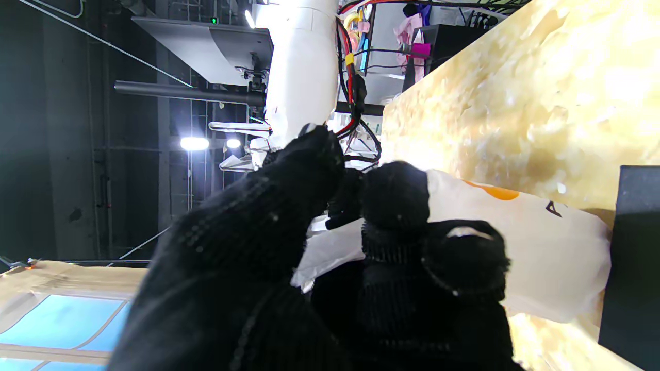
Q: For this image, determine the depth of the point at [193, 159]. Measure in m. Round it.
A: 4.7 m
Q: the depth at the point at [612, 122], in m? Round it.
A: 0.2 m
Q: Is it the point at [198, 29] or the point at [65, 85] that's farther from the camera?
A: the point at [65, 85]
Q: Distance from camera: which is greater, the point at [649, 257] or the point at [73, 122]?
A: the point at [73, 122]
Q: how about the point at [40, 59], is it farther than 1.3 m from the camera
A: yes
